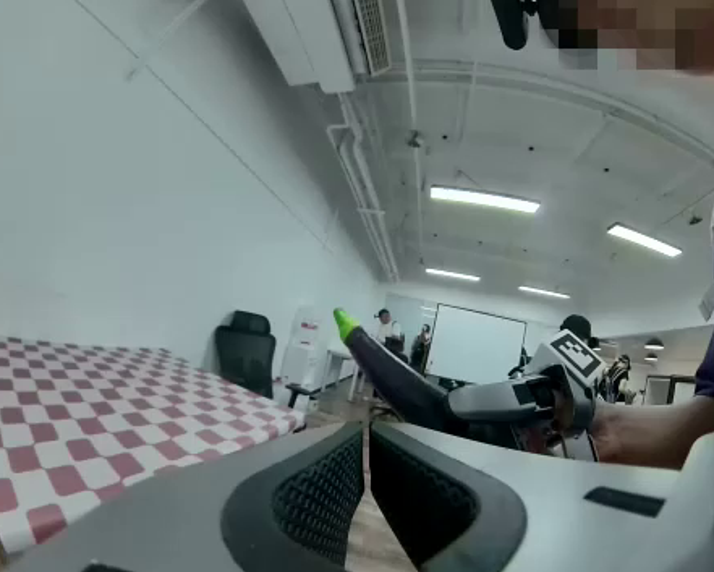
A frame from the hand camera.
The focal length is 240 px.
When the eggplant at [389, 360] and pixel [515, 287] are compared by distance to the camera, the closer is the eggplant at [389, 360].
The camera sees pixel [191, 146] at a depth of 1.17 m.
The range from the camera to pixel [431, 214] is 4.33 m.
Measured from the camera, pixel [442, 164] is 3.02 m away.
Looking through the camera, pixel [501, 203] is about 2.30 m away.
Relative to the camera, pixel [585, 269] sits at a depth of 4.27 m.
